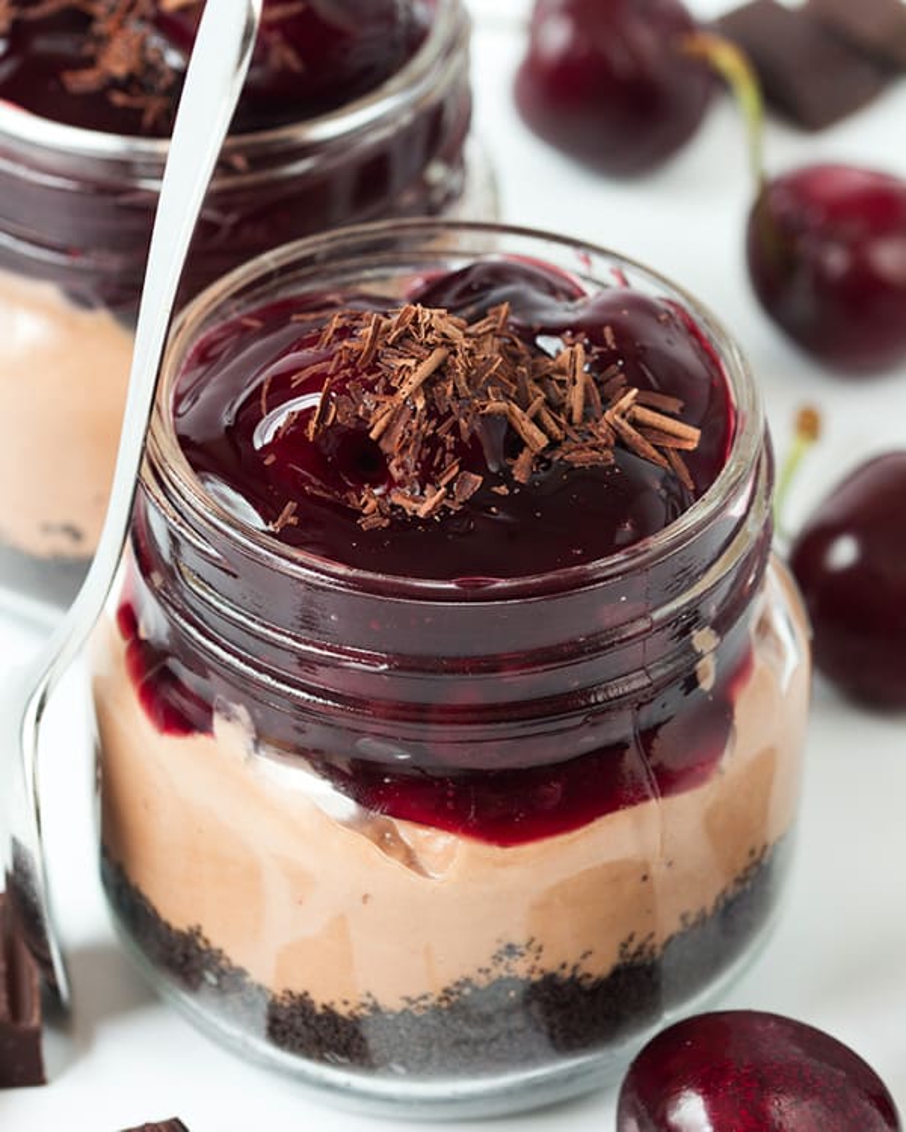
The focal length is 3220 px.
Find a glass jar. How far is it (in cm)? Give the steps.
Location: (456, 729)
Edge pixels: (426, 222), (456, 1110)
Span in the image = sqrt((456 - 426)**2 + (1110 - 222)**2) = 889 px
Actual span ~ 8.6 cm
Depth = focal length * actual span / span in the image = 3220 * 8.6 / 889 = 31.1 cm
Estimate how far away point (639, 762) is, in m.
0.308
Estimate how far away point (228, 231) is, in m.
0.356
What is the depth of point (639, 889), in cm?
31.4
